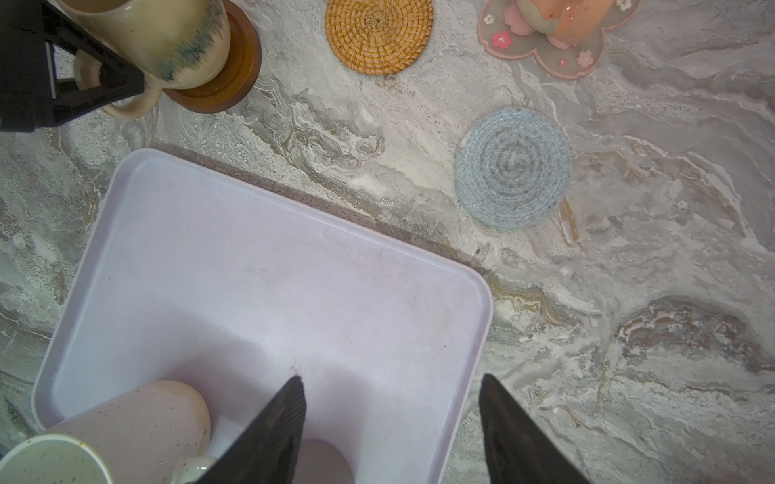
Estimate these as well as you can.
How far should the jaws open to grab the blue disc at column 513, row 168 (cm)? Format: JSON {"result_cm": 10.4}
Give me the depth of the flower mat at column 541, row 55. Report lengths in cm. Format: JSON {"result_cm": 26.3}
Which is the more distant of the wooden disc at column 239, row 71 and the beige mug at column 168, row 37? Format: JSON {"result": "wooden disc"}
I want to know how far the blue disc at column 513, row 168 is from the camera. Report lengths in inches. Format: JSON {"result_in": 10.0}
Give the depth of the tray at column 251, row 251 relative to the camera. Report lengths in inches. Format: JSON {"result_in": 10.4}
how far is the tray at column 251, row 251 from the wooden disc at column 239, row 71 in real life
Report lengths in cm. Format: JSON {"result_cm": 16.6}
